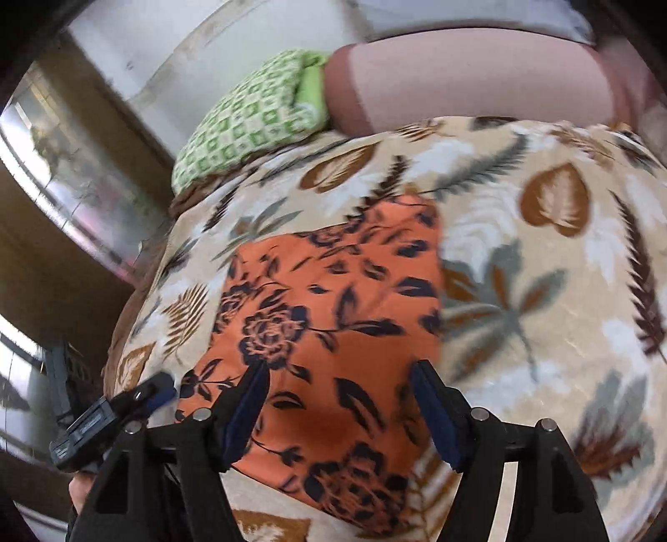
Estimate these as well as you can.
- From the camera, how far is the green checked pillow at (250, 121)? Reply in plain English.
- Its depth is about 46.1 centimetres.
- Estimate the camera's range to the leaf-patterned blanket at (542, 292). Reply in plain English.
- The camera is 18.4 centimetres from the leaf-patterned blanket at (542, 292).
- What distance is the orange floral garment at (334, 317) from the camera at? Reply in plain English.
- Somewhere near 20.2 centimetres.
